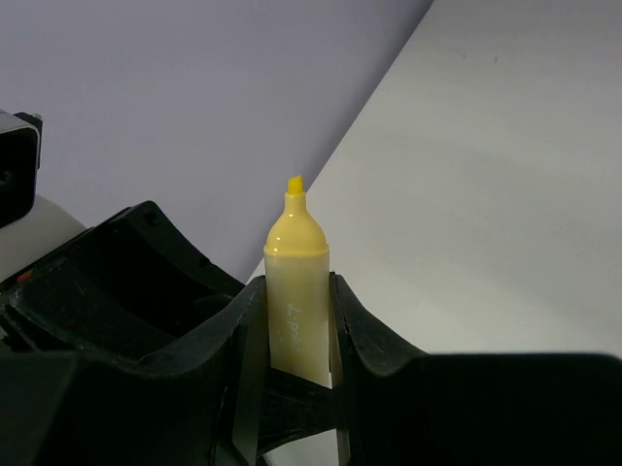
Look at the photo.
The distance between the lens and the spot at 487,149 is 0.433m.
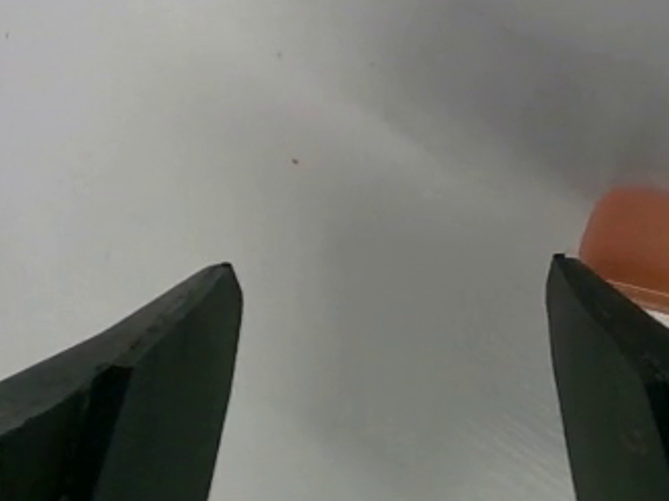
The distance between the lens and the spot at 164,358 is 0.112m.
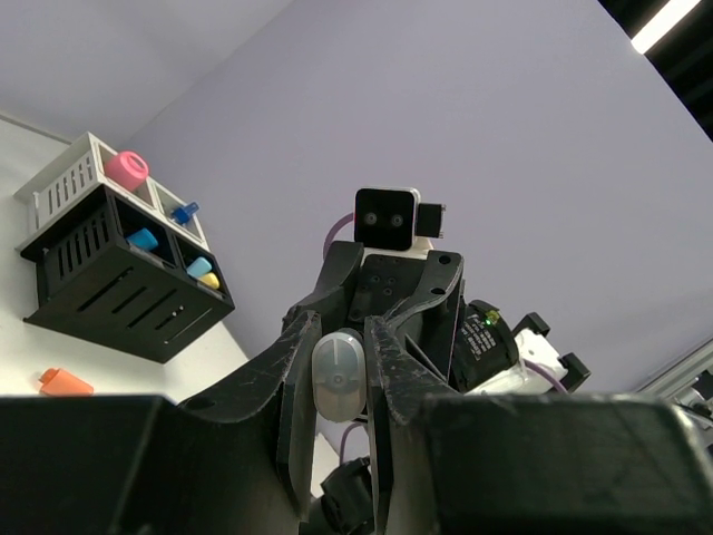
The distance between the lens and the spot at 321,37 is 0.861m.
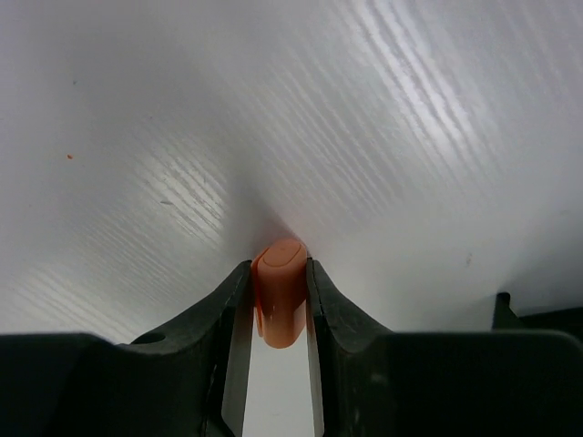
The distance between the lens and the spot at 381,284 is 0.166m.
